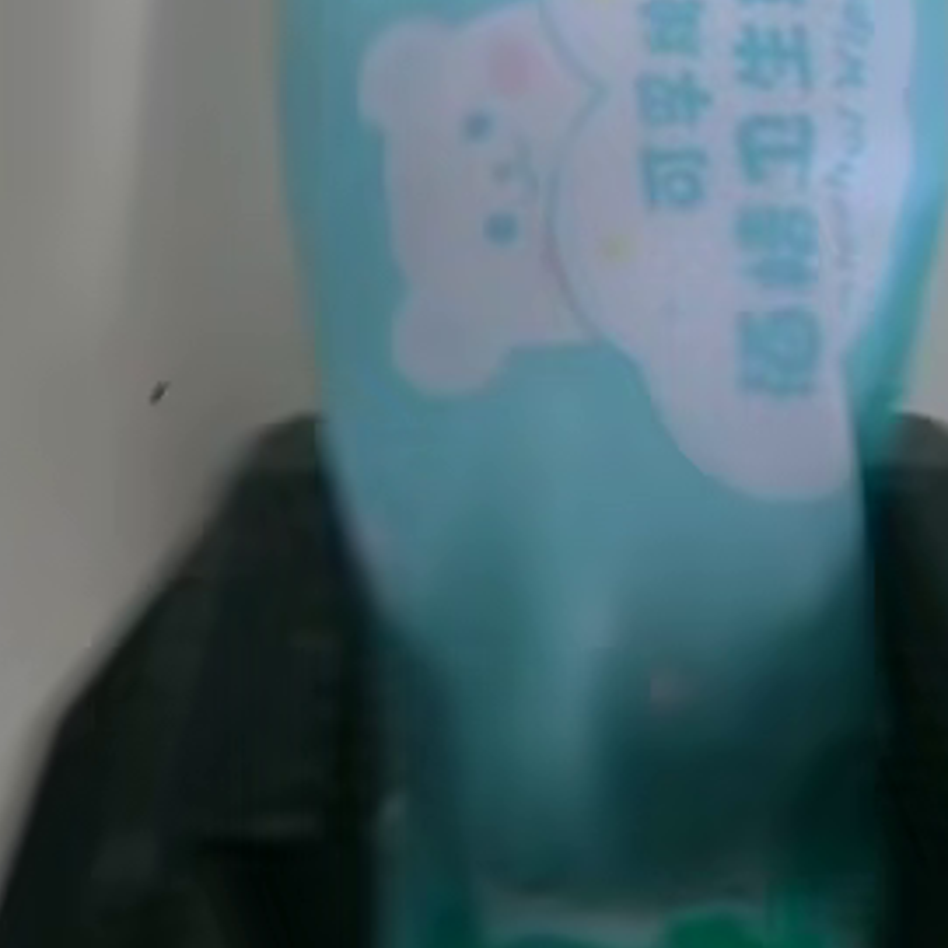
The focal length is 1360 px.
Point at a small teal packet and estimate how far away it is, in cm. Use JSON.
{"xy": [617, 120], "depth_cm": 7.6}
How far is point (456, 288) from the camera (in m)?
0.075
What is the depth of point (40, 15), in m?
0.112
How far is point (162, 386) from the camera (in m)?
0.108
